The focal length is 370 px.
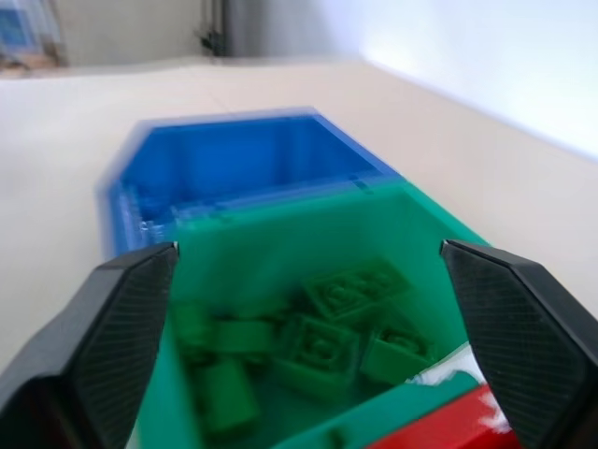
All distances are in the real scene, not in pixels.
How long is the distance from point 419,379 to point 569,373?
0.261ft

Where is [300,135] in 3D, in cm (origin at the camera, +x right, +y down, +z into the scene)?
(0.5, -7.5, 31.5)

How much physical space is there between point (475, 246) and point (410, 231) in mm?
141

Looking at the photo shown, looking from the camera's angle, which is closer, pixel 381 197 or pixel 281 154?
pixel 381 197

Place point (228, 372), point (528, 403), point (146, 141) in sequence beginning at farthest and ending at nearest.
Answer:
point (146, 141) > point (228, 372) > point (528, 403)

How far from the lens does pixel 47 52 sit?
0.990m

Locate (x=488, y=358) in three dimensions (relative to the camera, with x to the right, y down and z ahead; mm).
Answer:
(42, 29, 79)

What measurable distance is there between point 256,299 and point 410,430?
119 mm

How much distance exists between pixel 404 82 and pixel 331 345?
0.657 m

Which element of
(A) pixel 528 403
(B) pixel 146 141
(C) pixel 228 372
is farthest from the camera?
(B) pixel 146 141

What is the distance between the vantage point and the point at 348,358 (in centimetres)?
19.5

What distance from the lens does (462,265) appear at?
91 millimetres

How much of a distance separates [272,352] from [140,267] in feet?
0.460

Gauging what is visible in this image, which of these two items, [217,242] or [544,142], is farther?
[544,142]

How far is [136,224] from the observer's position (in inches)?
8.86

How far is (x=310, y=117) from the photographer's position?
0.311m

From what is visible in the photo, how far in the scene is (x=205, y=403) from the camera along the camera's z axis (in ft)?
0.532

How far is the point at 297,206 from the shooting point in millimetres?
202

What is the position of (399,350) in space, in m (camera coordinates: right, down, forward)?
(0.055, 0.066, 0.191)

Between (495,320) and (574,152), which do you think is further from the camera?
(574,152)

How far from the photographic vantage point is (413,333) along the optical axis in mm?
210

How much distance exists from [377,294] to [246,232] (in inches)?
3.68

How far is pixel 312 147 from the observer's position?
0.316 meters
